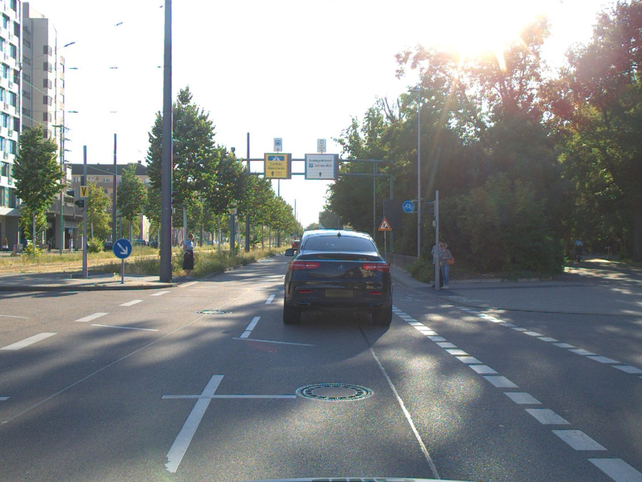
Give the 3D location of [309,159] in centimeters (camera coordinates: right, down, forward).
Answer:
(-75, -534, 4438)

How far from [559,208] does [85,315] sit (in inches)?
1211

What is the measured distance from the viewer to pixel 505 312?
14985 millimetres

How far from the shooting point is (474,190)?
3302 centimetres

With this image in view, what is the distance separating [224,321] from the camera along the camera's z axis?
40.0 ft

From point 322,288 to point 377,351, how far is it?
80.9 inches

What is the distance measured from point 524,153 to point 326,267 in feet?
71.4

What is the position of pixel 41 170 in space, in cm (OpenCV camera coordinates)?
(-1678, -401, 3915)

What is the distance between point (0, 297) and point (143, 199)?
4539 centimetres

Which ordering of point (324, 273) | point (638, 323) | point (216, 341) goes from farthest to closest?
point (638, 323) > point (324, 273) > point (216, 341)

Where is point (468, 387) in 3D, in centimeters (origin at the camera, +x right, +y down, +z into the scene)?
(153, 144, 671)

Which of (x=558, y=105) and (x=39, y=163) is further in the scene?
(x=558, y=105)

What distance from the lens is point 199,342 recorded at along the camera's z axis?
30.9 feet

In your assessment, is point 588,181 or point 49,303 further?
point 588,181

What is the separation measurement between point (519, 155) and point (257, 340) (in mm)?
23106

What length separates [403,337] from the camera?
1050cm

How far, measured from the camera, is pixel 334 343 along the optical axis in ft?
31.9

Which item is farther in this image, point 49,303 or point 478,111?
point 478,111

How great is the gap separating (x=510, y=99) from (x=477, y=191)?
12.3m

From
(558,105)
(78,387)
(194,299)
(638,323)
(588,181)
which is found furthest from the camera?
(588,181)

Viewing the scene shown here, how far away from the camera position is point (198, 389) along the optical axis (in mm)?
6709

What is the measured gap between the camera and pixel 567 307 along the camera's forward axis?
626 inches

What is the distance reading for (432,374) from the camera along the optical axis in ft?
24.3
